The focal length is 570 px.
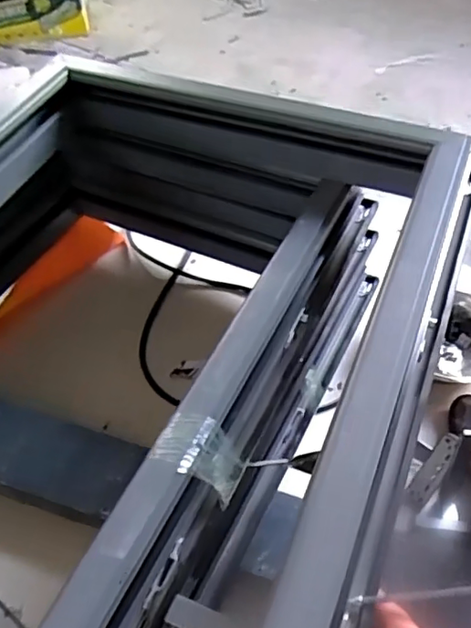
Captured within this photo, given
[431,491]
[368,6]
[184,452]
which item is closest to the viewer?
[184,452]

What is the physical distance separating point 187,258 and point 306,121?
0.405 meters

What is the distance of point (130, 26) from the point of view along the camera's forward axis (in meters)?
1.690

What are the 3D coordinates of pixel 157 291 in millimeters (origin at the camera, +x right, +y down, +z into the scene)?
(-127, -35, 977)

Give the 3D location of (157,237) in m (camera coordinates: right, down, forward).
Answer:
(-0.128, -0.126, 0.990)

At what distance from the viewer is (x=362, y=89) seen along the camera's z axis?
4.604 ft

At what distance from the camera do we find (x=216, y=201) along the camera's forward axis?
85.4 centimetres

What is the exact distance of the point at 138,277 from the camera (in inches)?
39.28

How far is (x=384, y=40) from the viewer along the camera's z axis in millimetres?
1583

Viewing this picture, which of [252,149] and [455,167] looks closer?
[455,167]

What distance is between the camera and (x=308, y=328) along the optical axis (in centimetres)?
64.0

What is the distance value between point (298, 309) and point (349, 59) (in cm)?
113.4

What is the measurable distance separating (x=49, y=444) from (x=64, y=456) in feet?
0.090

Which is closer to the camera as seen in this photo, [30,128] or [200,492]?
[200,492]

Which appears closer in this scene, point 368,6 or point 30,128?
point 30,128

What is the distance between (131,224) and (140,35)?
93.1cm

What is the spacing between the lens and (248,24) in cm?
169.4

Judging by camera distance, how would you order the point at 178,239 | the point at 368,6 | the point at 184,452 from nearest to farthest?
the point at 184,452, the point at 178,239, the point at 368,6

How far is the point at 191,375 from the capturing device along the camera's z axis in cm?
87.6

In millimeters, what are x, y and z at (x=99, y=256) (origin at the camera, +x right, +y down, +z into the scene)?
(-236, -99, 1039)

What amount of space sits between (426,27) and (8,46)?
113.9 centimetres

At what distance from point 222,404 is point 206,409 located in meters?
0.019

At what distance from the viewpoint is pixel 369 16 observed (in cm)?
169.5
